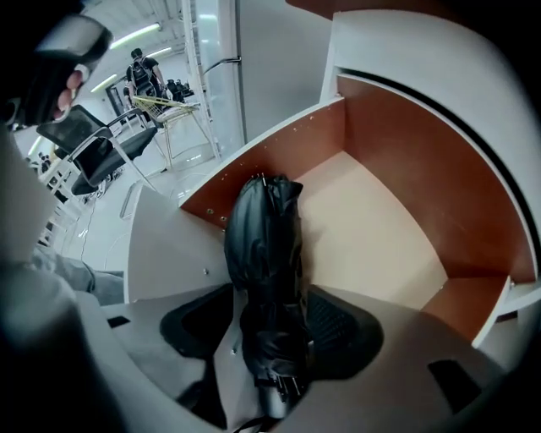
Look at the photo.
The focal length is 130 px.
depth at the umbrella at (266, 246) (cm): 11.2
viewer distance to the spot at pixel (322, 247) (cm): 15.9
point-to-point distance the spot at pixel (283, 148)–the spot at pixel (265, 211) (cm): 9.1
